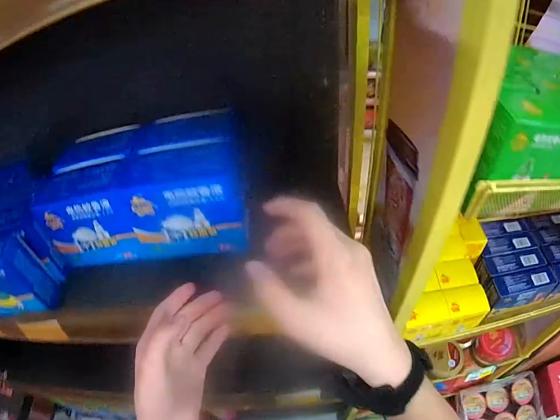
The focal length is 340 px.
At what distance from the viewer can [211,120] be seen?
1.369ft

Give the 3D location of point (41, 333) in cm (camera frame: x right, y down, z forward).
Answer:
(-33.1, 15.8, 36.5)

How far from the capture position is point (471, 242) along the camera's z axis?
1.577 ft

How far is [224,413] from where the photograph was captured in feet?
2.797

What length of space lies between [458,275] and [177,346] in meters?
0.385

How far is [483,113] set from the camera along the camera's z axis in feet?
0.599

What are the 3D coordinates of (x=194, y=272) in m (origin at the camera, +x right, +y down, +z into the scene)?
(-0.108, 0.078, 0.418)

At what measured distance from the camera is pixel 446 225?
257 millimetres

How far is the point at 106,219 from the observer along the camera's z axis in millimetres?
365

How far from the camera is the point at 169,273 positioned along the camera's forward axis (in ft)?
1.367

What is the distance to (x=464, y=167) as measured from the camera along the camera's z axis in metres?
0.215

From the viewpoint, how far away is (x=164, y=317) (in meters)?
0.306

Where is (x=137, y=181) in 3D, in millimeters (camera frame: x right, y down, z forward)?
(-156, -33, 353)

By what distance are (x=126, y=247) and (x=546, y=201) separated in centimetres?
46.8

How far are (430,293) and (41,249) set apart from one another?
1.700ft

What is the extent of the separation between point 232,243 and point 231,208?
0.054m
